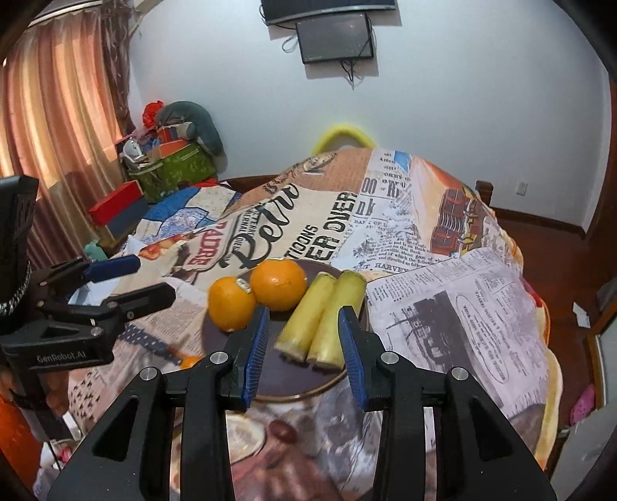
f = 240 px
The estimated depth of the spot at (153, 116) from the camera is 142.5 centimeters.
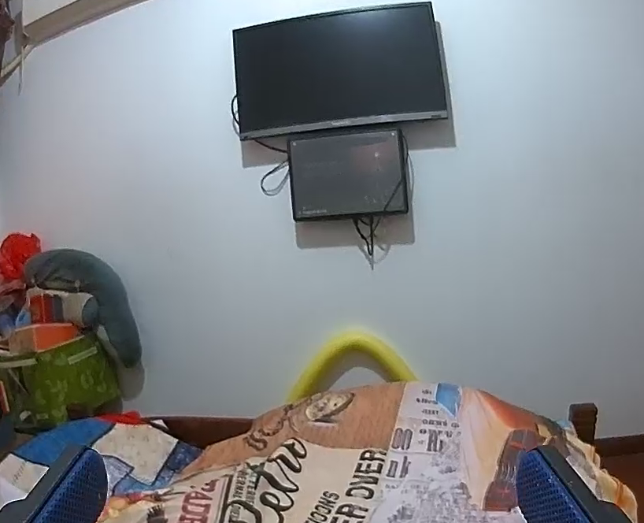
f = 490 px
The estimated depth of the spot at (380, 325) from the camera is 171.8 centimeters.
